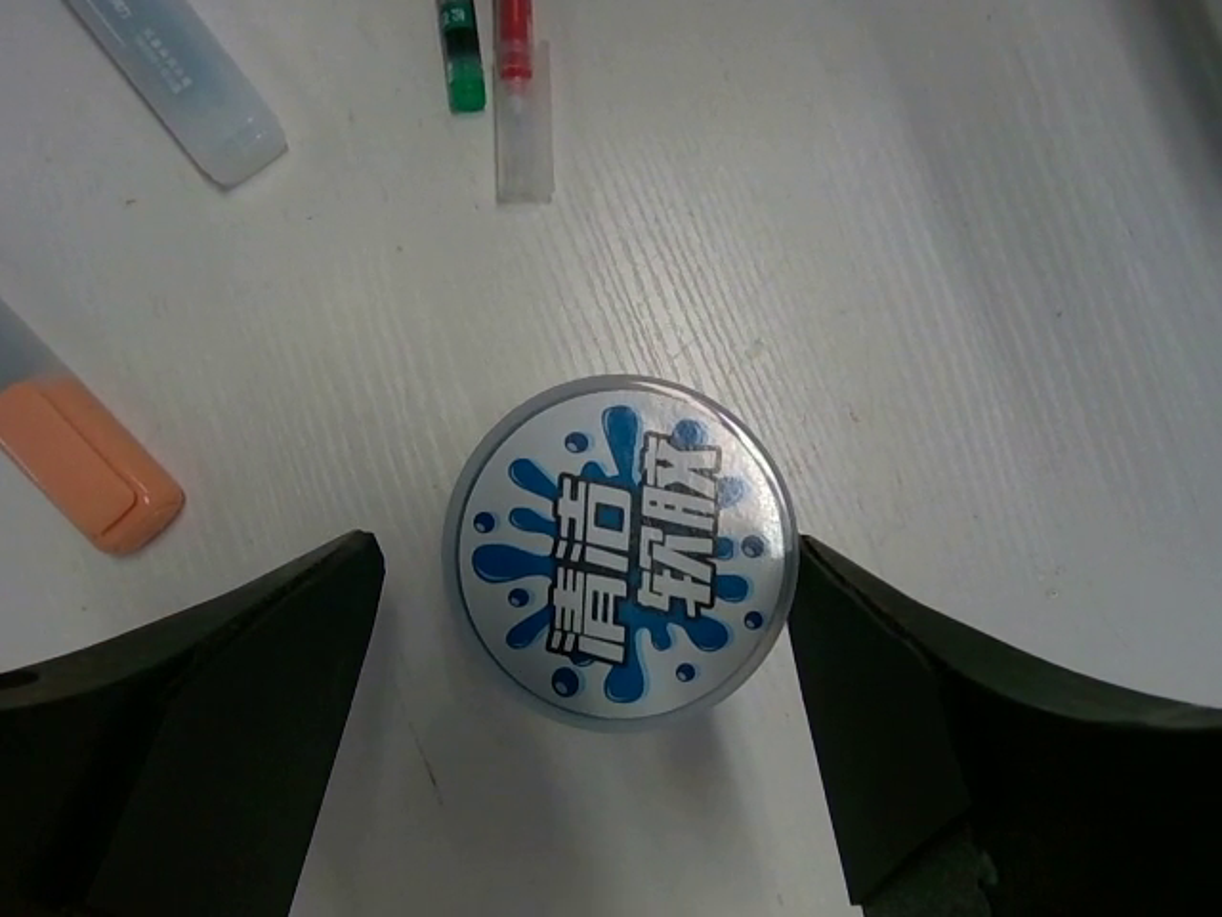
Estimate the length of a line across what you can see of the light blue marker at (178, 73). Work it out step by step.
Physical size ≈ 2.4 cm
Endpoints: (145, 100), (218, 42)
Apparent size = √((218 - 145)² + (100 - 42)²) = 93 px
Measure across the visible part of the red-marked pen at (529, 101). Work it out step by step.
Physical size ≈ 1.5 cm
Endpoints: (493, 102), (550, 101)
Apparent size = √((550 - 493)² + (102 - 101)²) = 57 px
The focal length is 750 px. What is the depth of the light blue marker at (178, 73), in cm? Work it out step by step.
Depth = focal length × physical size / apparent size = 750 × 2.4 / 93 = 19.4 cm
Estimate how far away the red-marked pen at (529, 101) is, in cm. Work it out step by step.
Depth = focal length × physical size / apparent size = 750 × 1.5 / 57 = 19.7 cm
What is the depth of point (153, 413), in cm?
19.4
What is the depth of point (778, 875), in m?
0.20
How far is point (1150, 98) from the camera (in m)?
0.21
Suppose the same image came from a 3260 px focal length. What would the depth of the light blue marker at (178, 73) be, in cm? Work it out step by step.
Depth = focal length × physical size / apparent size = 3260 × 2.4 / 93 = 84.1 cm
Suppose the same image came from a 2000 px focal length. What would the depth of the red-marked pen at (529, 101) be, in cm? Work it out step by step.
Depth = focal length × physical size / apparent size = 2000 × 1.5 / 57 = 52.6 cm
